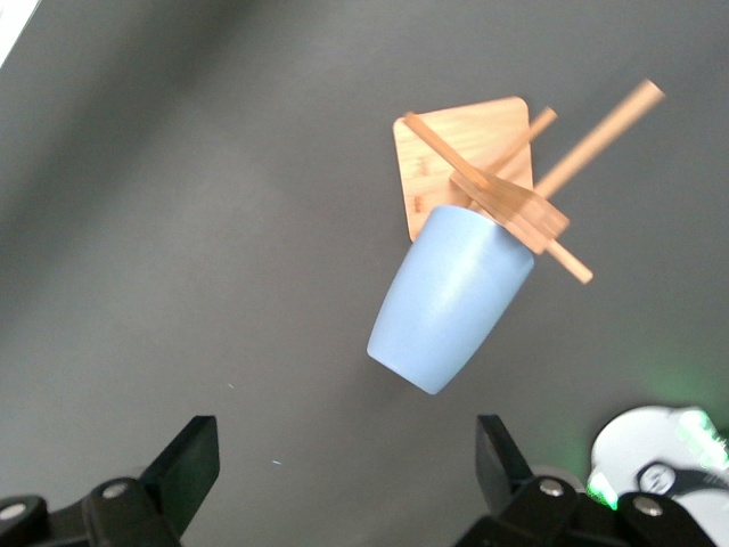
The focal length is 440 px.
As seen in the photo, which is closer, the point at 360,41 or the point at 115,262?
the point at 360,41

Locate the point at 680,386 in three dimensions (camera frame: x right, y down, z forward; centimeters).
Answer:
(44.2, 15.8, 61.8)

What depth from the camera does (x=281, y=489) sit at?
0.728 m

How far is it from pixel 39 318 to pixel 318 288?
1.441 ft

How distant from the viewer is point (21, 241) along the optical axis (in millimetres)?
631

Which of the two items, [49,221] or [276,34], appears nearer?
[276,34]

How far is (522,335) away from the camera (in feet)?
2.015

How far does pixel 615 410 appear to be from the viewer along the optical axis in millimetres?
637

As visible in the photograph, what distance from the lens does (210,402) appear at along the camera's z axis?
0.688 m

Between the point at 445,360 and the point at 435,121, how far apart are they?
0.363 meters

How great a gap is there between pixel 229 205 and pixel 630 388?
0.617m

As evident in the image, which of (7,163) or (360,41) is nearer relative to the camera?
(360,41)

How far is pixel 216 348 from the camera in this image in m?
0.659

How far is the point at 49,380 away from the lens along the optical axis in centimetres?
70.0

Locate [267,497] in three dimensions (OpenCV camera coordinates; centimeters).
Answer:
(-16.9, 37.3, 73.6)

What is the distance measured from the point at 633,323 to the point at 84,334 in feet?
2.626

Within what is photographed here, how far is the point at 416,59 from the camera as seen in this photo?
20.54 inches

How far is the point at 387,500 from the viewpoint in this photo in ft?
2.353

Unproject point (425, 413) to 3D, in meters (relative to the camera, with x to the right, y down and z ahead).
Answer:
(0.086, 0.208, 0.663)

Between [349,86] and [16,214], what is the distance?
505mm

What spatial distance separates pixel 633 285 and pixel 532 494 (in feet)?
1.877
